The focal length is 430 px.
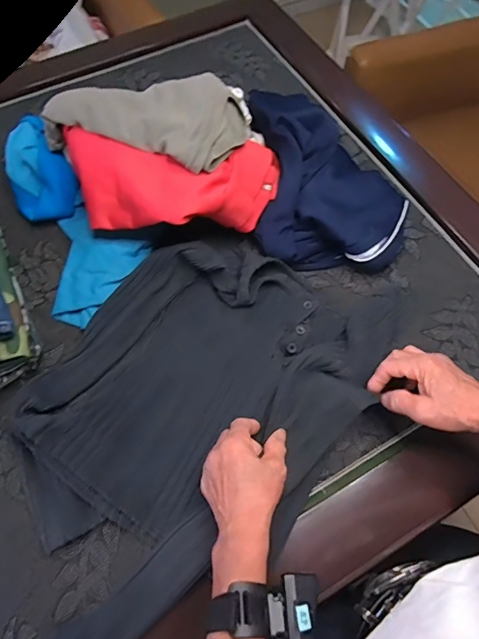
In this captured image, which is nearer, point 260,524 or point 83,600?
point 260,524

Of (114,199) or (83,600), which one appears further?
(114,199)

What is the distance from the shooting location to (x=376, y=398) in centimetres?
47.5

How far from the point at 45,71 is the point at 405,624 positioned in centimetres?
93.8

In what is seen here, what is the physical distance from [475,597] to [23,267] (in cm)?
60.4

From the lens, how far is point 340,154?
591 mm

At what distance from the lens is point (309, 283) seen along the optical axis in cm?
58.7

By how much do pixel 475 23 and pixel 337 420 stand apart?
994 mm

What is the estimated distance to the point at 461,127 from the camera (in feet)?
3.44

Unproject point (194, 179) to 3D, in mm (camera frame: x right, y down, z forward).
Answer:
(-54, -170, 523)

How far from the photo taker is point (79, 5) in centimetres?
121.3

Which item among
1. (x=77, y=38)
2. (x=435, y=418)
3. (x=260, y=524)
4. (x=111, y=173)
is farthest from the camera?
(x=77, y=38)

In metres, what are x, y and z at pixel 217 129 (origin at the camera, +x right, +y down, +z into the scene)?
(-0.027, -0.229, 0.520)

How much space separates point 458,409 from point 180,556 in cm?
31.1

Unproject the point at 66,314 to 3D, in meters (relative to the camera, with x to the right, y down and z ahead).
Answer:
(-0.224, -0.006, 0.559)

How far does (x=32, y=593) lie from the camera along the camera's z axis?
17.17 inches

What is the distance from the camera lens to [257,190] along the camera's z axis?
0.56 meters

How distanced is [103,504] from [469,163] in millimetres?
1094

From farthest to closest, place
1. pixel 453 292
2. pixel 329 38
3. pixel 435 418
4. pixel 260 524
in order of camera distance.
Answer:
1. pixel 329 38
2. pixel 453 292
3. pixel 435 418
4. pixel 260 524

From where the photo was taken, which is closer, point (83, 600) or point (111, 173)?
point (83, 600)

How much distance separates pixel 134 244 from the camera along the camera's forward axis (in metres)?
0.59

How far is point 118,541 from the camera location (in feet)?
1.49

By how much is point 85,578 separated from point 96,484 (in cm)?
9.1
